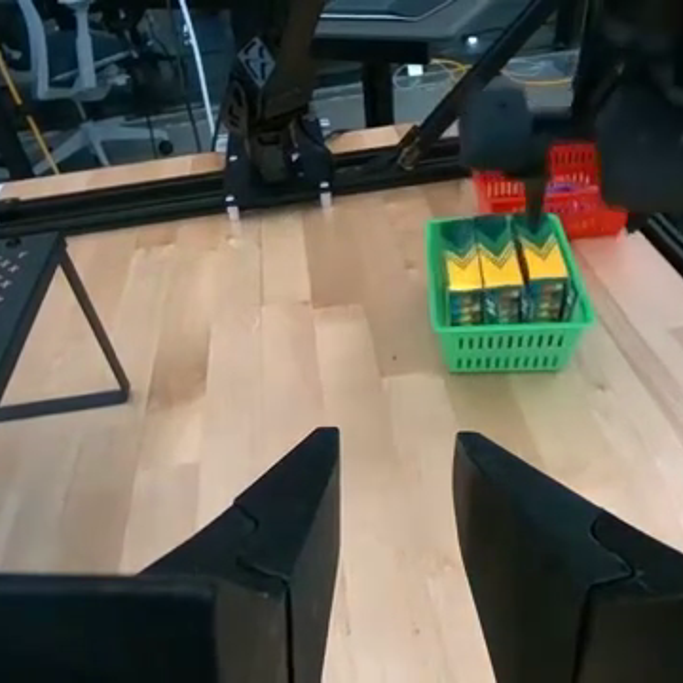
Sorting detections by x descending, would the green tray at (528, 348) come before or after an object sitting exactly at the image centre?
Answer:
Before.
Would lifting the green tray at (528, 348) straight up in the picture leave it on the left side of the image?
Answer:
No.
